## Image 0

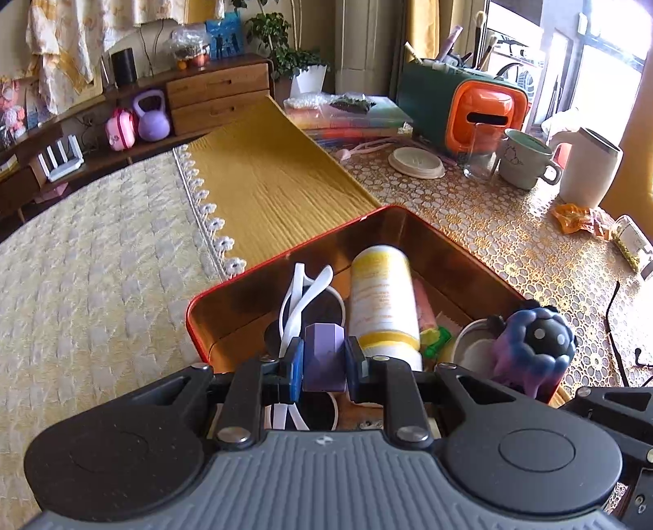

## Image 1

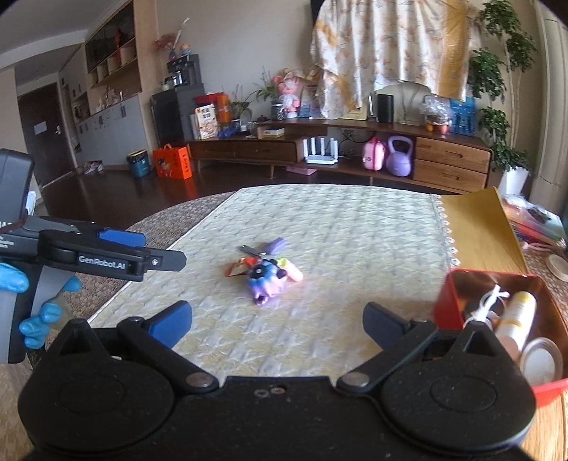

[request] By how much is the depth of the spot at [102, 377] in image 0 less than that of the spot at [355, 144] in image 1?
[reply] 67.8 in
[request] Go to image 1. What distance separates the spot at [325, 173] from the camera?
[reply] 82.9 in
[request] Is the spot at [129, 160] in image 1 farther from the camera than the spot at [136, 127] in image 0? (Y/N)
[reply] Y
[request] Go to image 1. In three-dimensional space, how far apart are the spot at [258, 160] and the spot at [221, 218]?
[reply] 63.2 in
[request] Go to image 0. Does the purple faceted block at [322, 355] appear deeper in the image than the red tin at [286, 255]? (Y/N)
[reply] N
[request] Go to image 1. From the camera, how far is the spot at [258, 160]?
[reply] 81.8 in
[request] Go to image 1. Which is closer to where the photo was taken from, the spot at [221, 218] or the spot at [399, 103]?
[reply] the spot at [221, 218]
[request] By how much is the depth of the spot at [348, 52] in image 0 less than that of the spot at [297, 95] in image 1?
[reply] 23.8 in
